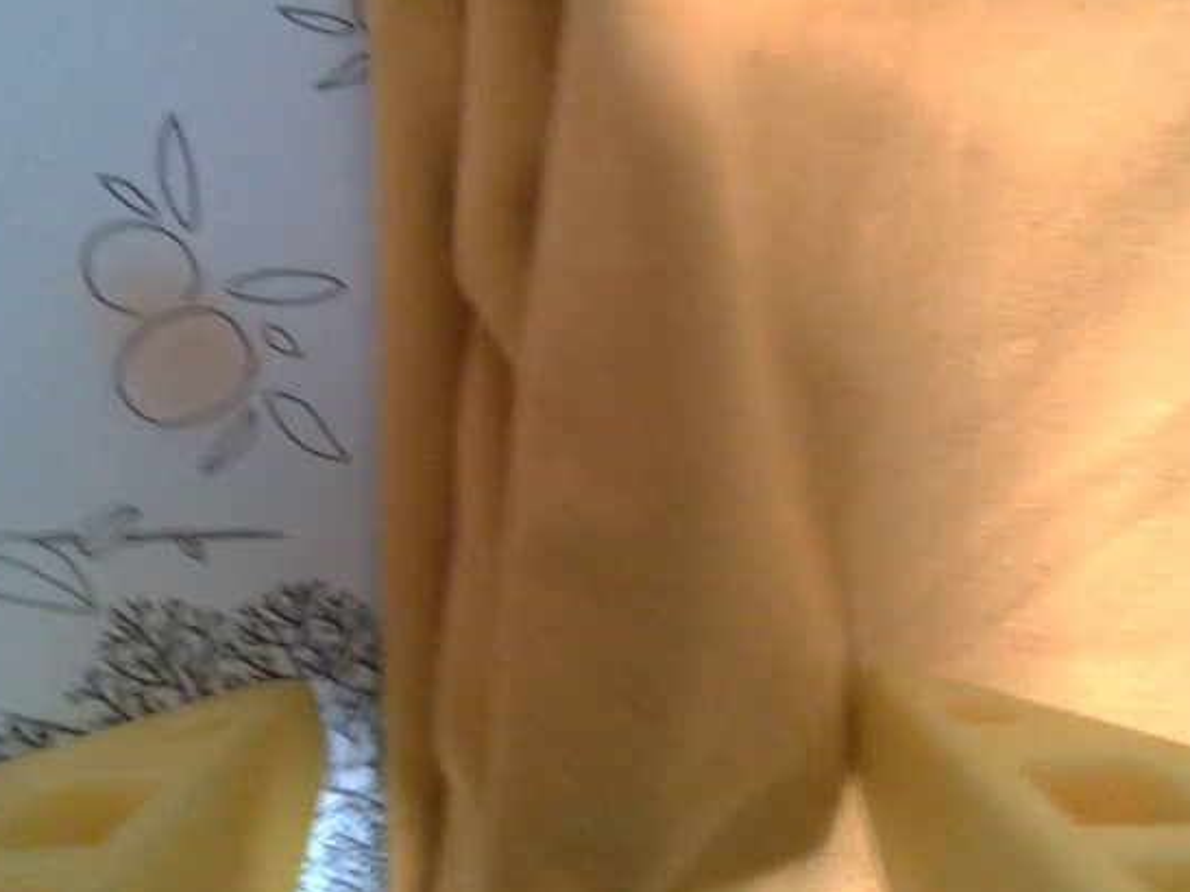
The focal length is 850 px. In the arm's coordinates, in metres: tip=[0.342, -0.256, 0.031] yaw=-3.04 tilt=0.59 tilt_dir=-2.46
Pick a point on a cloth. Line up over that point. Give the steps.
Cloth: at (820, 203)
Going straight down, the gripper lands at: (586, 711)
Error right in the picture ~ 0.027 m
Error up in the picture ~ 0.055 m
Picture right, in the arm's axes = (cos(yaw), sin(yaw)) = (cos(-3.04), sin(-3.04)) = (-0.995, -0.101)
Picture up, in the arm's axes = (-sin(yaw), cos(yaw)) = (0.101, -0.995)
Move = error right * picture right + error up * picture up = 0.027 * (-0.995, -0.101) + 0.055 * (0.101, -0.995) = (-0.021, -0.057) m
Target = tip + move = (0.342, -0.256) + (-0.021, -0.057) = (0.321, -0.313) m
Distance to move = sqrt((-0.021)**2 + (-0.057)**2) = 0.061 m
Lined up before moving (within 0.02 m)? 0.061 >= 0.02, so no
